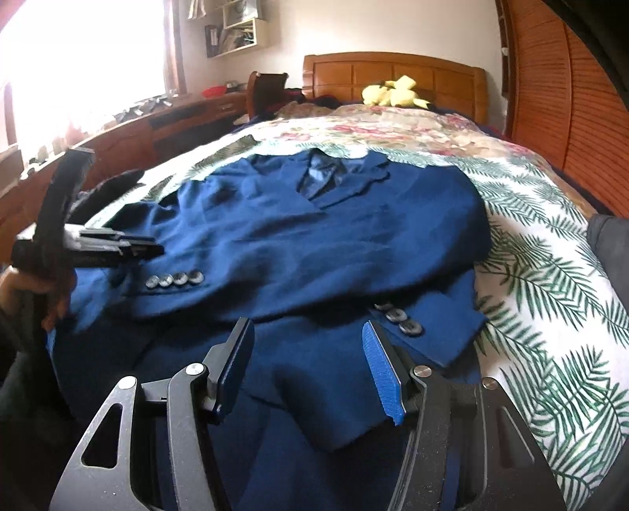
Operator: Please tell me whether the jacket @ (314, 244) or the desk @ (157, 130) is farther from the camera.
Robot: The desk
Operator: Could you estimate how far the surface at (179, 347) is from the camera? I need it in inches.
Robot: 5.6 in
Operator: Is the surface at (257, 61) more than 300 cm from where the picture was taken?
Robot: No
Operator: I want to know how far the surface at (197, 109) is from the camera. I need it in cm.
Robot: 128.3 cm
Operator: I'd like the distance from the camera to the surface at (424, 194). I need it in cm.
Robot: 24.3 cm
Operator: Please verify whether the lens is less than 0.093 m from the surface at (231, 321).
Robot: No
